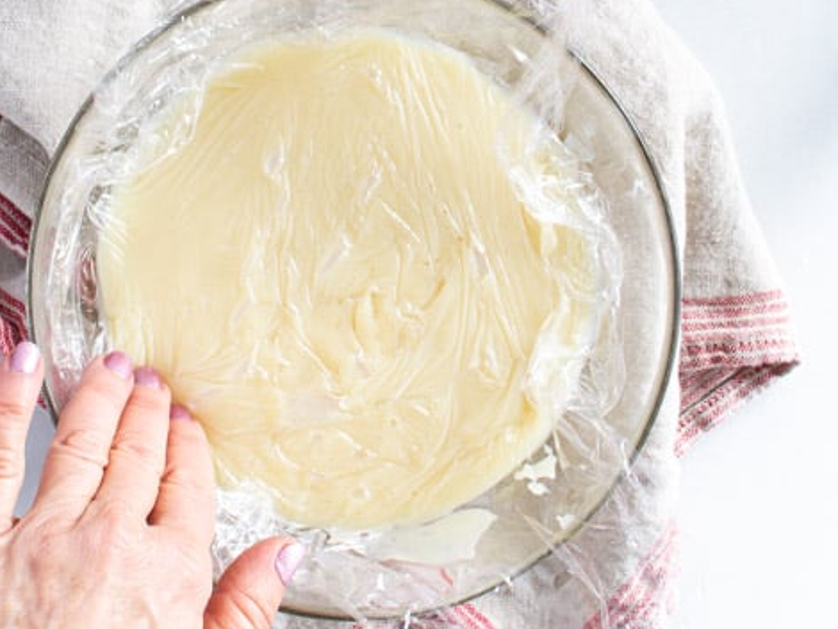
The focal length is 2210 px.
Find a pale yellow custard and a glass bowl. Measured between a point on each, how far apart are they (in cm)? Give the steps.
Pale yellow custard: at (355, 273), depth ~ 65.8 cm
Glass bowl: at (623, 282), depth ~ 65.9 cm
Gap across the image ~ 8.0 cm
Depth gap = 65.9 - 65.8 = 0.1 cm
Distance = sqrt(gap across the image**2 + depth gap**2) = sqrt(8.0**2 + 0.1**2) = 8.0 cm
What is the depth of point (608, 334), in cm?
66.0
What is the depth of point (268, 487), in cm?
65.6
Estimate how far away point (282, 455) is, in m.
0.655
